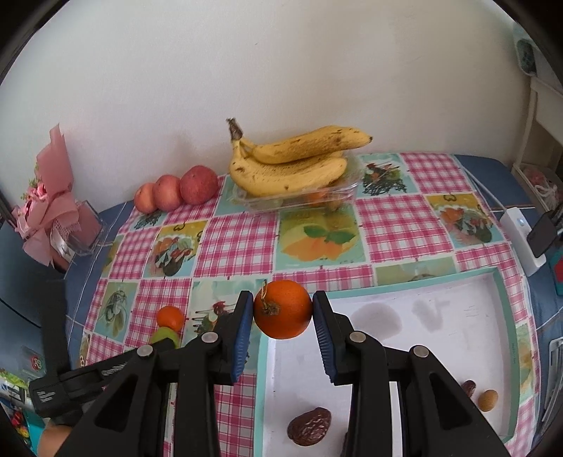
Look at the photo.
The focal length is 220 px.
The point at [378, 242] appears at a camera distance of 26.0 centimetres.
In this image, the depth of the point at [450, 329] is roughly 17.1 centimetres.
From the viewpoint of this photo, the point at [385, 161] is 35.6 centimetres away.
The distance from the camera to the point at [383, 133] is 34.7 centimetres.
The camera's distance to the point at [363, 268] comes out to 24.4 centimetres.
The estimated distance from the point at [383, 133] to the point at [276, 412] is 47.0 centimetres.
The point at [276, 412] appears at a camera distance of 17.2 centimetres.
